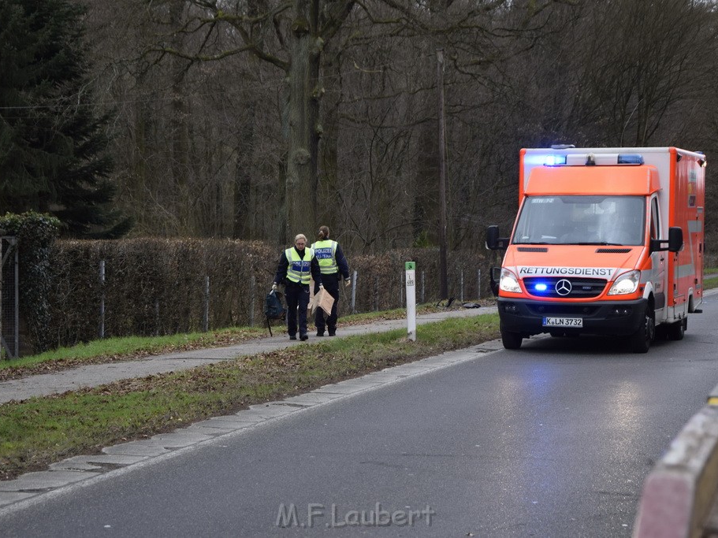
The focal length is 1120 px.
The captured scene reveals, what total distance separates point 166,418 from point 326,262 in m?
9.07

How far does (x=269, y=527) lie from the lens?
6.12 m

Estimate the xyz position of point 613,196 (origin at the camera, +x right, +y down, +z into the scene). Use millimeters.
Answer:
(3751, -1068, 16515)

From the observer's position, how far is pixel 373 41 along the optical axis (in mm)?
29127

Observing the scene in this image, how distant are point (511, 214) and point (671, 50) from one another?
361 inches

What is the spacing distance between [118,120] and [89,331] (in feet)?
33.6

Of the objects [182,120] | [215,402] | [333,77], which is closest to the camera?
[215,402]

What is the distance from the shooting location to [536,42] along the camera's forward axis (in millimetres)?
26344

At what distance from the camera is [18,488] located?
7.25m

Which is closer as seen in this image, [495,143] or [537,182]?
[537,182]

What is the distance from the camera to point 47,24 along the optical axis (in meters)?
30.0

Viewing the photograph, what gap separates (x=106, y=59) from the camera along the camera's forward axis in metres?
27.1

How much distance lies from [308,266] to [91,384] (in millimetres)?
6090

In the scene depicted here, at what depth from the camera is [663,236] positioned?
16.7 m

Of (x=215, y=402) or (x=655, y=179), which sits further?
(x=655, y=179)

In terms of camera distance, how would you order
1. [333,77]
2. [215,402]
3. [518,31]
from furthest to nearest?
[333,77] > [518,31] > [215,402]

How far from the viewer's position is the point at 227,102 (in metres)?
39.7

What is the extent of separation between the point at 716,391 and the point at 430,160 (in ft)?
129

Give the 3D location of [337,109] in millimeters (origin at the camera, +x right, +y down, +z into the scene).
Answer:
(-669, -5007, 35216)

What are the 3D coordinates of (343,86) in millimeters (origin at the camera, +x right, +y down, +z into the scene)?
(-516, -5981, 36623)

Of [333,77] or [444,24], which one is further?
[333,77]

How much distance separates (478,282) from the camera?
37.7 metres

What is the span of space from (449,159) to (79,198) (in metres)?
16.2
